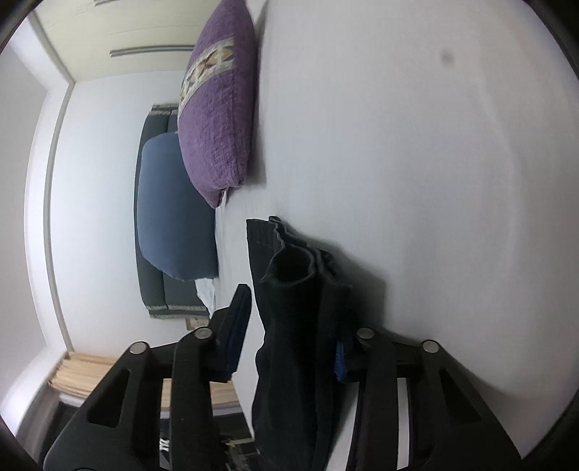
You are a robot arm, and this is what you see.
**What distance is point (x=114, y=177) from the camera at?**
Estimated at 1.73 meters.

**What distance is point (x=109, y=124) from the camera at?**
Estimated at 1.58 meters.

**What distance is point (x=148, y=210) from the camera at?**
Estimated at 0.99 meters.

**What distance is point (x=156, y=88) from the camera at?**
Estimated at 1.71 meters.

